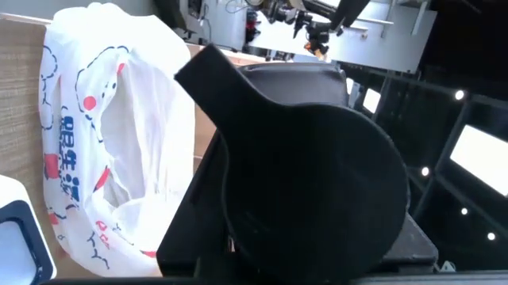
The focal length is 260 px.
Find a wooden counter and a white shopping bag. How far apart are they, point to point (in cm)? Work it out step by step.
Wooden counter: at (19, 71), depth: about 22.3 cm
White shopping bag: at (119, 135), depth: about 39.5 cm
Difference in the image plane: about 5.3 cm
Depth difference = 39.5 - 22.3 = 17.2 cm
Distance = sqrt(difference in the image plane^2 + depth difference^2) = sqrt(5.3^2 + 17.2^2) = 18.0 cm
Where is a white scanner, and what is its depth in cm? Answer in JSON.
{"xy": [19, 237], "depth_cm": 19.3}
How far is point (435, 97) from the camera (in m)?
3.399
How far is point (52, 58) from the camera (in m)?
0.244
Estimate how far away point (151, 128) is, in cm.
42.1
